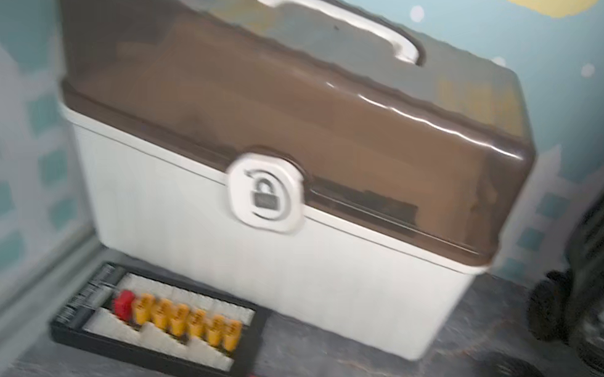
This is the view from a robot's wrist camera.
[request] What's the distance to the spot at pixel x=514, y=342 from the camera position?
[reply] I'd estimate 392 mm.
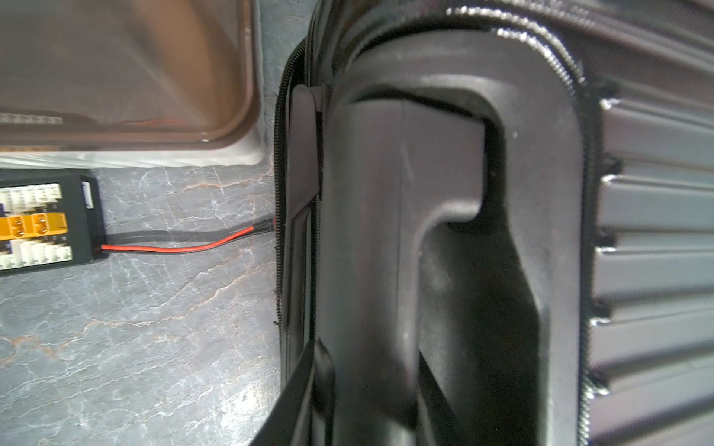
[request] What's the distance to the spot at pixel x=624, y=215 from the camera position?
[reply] I'd estimate 86 mm.
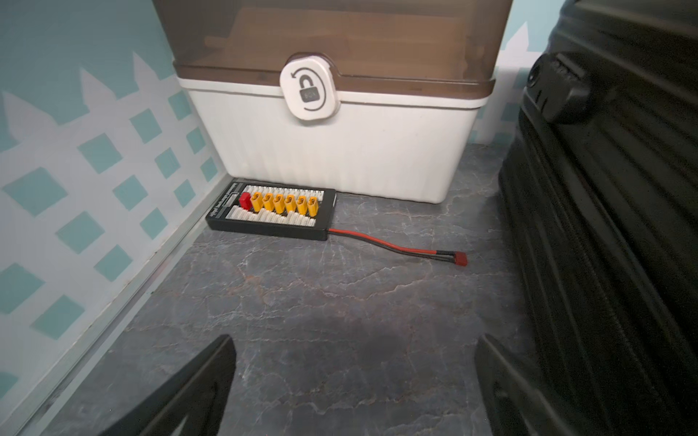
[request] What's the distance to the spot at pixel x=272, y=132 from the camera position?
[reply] I'd estimate 276 mm.
